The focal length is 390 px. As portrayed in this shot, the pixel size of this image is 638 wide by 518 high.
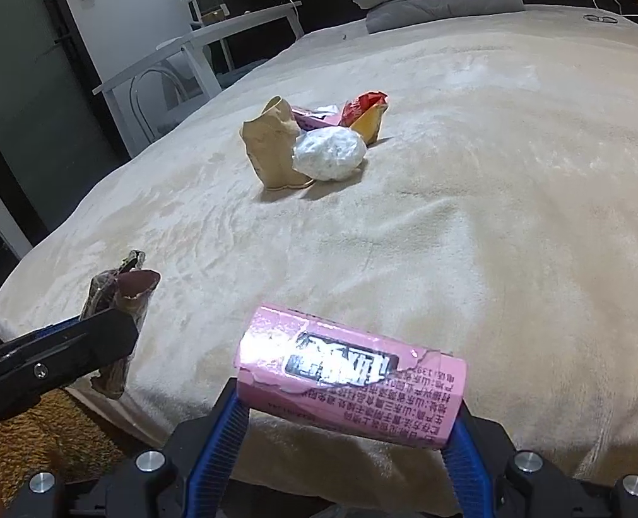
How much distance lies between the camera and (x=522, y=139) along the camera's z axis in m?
0.320

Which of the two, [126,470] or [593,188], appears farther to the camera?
[593,188]

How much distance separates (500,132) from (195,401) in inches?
14.02

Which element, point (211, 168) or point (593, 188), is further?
point (211, 168)

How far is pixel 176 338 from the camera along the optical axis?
27.9cm

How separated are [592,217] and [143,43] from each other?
7.057 feet

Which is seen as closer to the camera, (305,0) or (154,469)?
(154,469)

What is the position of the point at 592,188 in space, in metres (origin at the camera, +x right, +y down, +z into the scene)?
(0.212, -0.060, 0.244)

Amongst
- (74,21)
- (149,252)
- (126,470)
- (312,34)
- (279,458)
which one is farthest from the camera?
(312,34)

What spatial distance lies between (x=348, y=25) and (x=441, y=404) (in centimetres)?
199.3

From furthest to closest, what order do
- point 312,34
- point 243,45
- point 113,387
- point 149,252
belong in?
point 243,45 → point 312,34 → point 149,252 → point 113,387

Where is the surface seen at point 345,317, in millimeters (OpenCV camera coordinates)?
(16, 36, 237)

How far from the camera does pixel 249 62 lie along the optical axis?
6.687ft

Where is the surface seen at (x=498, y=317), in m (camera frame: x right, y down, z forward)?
(0.099, 0.031, 0.196)

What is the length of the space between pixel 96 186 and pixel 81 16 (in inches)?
51.91

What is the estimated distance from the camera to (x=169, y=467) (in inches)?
2.76

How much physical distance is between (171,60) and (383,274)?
6.516 ft

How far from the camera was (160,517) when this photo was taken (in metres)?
0.058

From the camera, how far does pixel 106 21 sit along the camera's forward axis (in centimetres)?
142.4

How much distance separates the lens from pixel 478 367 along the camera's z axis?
0.596 feet

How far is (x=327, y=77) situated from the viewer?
0.713 m

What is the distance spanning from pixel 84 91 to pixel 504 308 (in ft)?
6.028

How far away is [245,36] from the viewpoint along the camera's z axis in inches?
76.85
